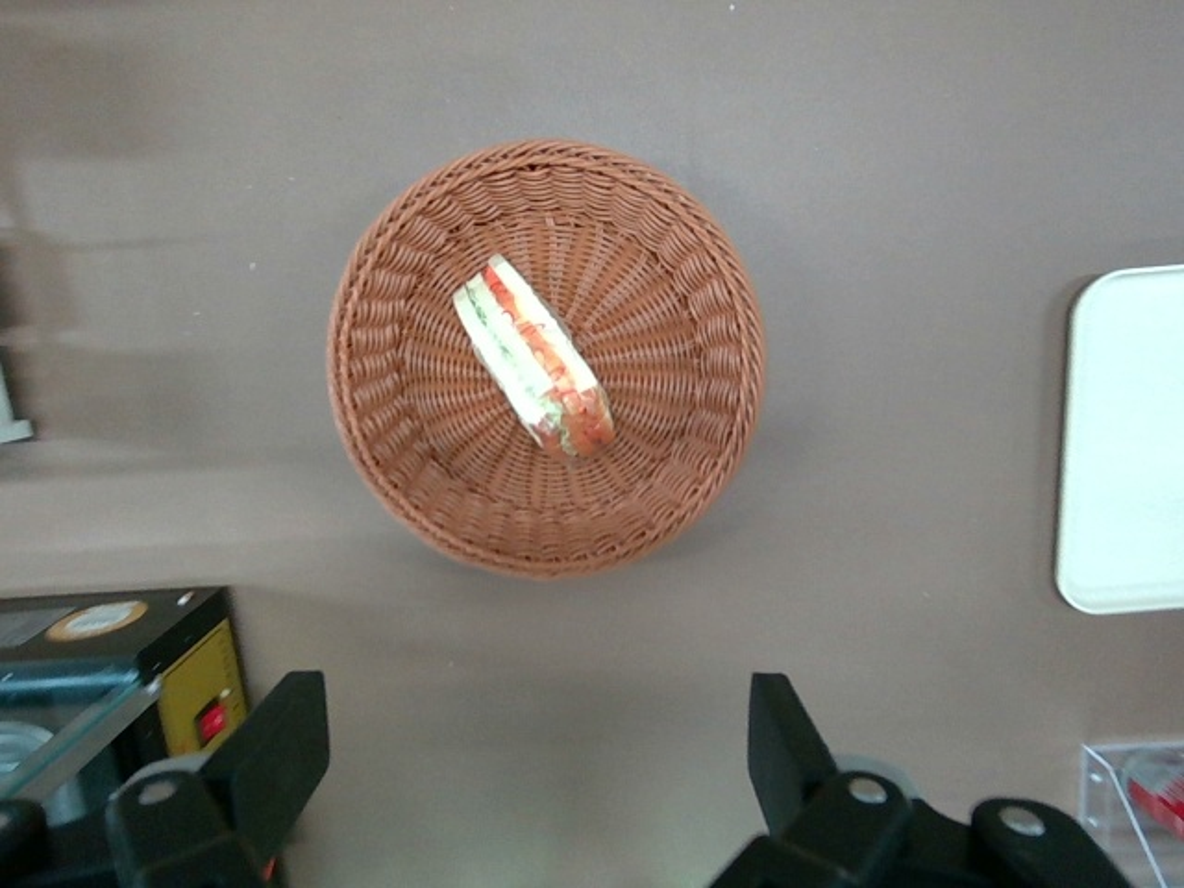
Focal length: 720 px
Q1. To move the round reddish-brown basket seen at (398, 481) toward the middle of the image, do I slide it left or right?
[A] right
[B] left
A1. [A]

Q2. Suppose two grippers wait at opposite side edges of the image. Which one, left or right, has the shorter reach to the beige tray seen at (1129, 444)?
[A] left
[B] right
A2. [B]

